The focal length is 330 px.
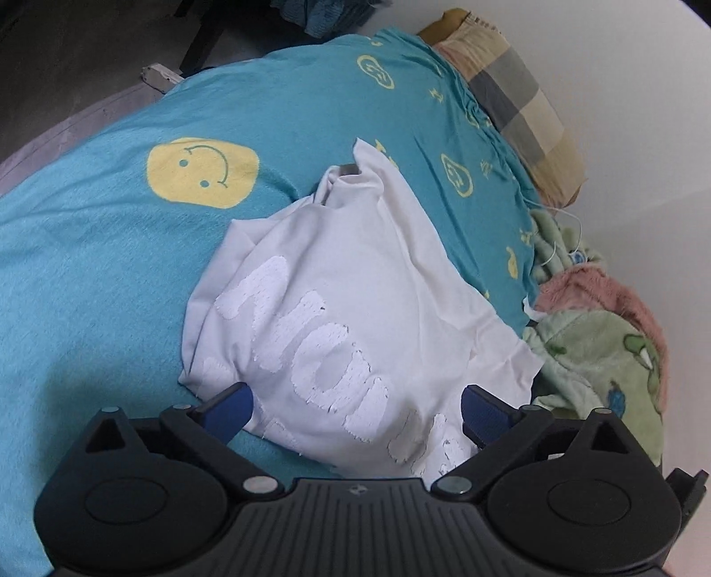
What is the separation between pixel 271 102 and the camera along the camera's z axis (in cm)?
26.9

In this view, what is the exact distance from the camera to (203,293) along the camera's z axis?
0.167 metres

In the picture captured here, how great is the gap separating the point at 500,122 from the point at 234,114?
0.886 metres

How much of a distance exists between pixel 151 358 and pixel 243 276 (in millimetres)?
65

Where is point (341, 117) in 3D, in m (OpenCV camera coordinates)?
(-0.019, -0.218, 0.331)

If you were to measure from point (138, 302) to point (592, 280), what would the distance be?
0.832m

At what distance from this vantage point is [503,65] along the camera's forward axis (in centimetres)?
77.1

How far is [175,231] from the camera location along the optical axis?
0.554 ft

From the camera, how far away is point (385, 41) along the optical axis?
21.78 inches

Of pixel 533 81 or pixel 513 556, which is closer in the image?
pixel 513 556

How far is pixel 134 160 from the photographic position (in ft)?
0.531

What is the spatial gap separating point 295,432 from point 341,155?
10.24 inches

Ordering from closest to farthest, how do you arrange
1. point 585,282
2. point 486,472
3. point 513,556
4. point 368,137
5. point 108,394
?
point 513,556, point 486,472, point 108,394, point 368,137, point 585,282

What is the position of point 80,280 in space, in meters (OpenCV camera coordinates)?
(-0.143, -0.015, 0.126)

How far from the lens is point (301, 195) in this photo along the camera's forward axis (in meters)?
0.243

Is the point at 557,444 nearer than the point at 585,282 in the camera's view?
Yes

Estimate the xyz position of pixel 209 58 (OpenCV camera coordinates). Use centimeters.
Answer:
(-46.3, -78.5, 73.5)

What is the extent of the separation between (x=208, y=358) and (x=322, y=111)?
11.44 inches

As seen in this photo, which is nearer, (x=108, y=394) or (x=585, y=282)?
(x=108, y=394)

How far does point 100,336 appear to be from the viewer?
128 millimetres

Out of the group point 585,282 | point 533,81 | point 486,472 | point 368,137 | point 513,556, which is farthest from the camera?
point 533,81

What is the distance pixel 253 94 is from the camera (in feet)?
0.851

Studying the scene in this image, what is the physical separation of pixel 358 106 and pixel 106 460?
0.431 metres
